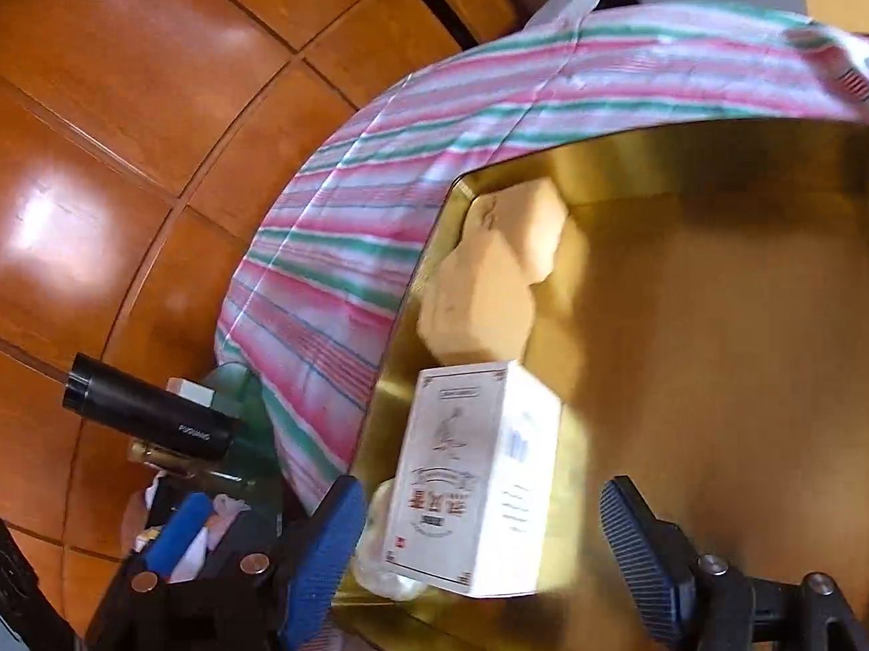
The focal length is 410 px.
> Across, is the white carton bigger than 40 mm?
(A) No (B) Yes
(B) Yes
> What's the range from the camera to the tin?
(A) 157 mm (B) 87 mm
(A) 157 mm
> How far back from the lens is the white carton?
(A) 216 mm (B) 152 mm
(B) 152 mm
